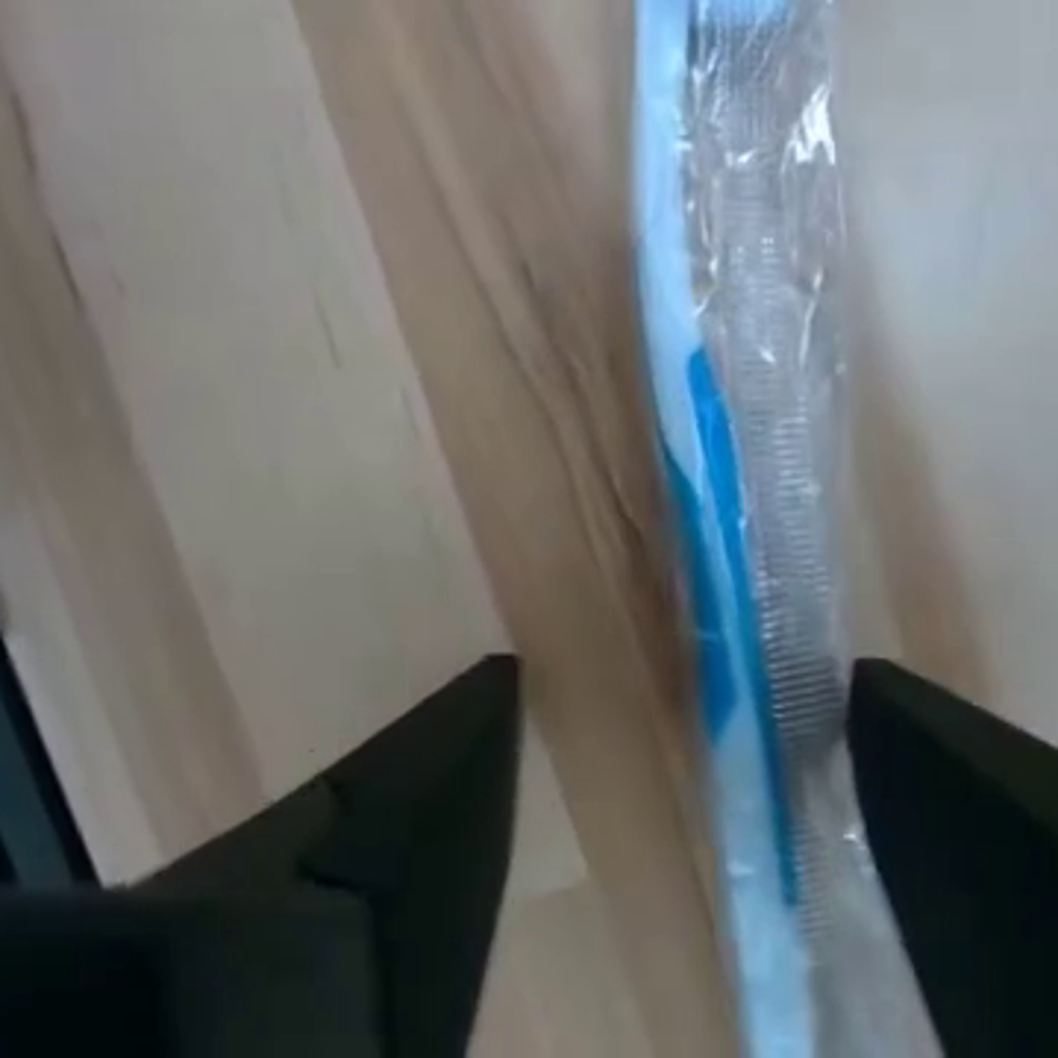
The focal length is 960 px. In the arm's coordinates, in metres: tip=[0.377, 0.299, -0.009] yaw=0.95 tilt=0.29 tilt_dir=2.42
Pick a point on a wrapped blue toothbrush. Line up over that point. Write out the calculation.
Wrapped blue toothbrush: pixel (730, 501)
Spot straight below the gripper: (688, 696)
Gap right in the picture ≈ 0.005 m
Gap up in the picture ≈ 0.023 m
Picture right, in the arm's axes = (cos(yaw), sin(yaw)) = (cos(0.95), sin(0.95)) = (0.582, 0.813)
Picture up, in the arm's axes = (-sin(yaw), cos(yaw)) = (-0.813, 0.582)
Move = gap right × picture right + gap up × picture up = 0.005 × (0.582, 0.813) + 0.023 × (-0.813, 0.582) = (-0.016, 0.017) m
Goal = tip + move = (0.377, 0.299) + (-0.016, 0.017) = (0.361, 0.316) m
Length of the move = √((-0.016)² + 0.017²) = 0.023 m
Lined up before the move (within 0.02 m)? 0.023 ≥ 0.02, so no
